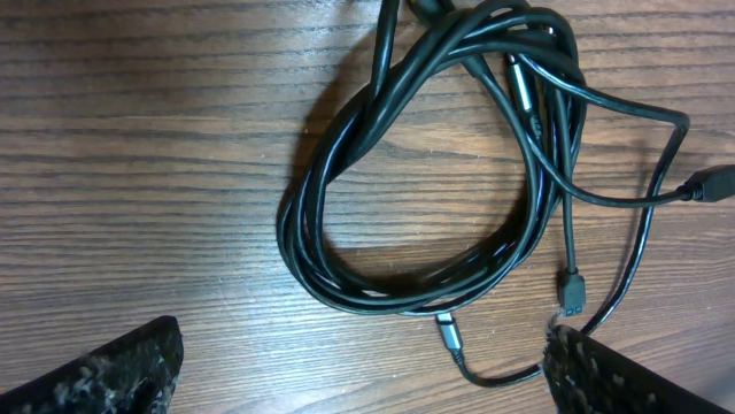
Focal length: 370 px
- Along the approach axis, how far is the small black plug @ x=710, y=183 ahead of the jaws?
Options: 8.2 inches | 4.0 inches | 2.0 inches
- 4.0 inches
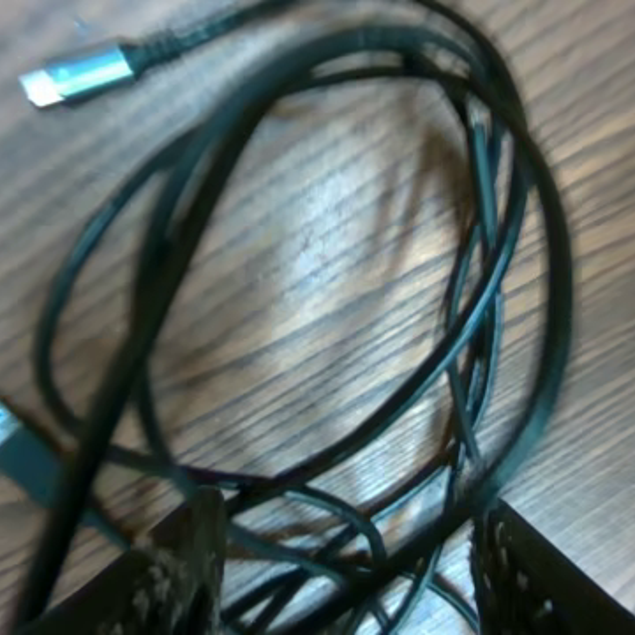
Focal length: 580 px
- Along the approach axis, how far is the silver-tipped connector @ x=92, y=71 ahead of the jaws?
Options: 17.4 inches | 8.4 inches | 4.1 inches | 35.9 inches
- 4.1 inches
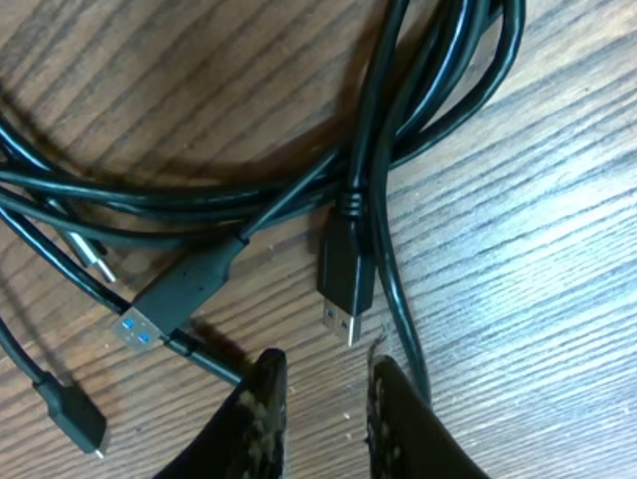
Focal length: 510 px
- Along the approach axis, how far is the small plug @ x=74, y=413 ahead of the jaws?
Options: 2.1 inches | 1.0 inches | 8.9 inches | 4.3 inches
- 2.1 inches
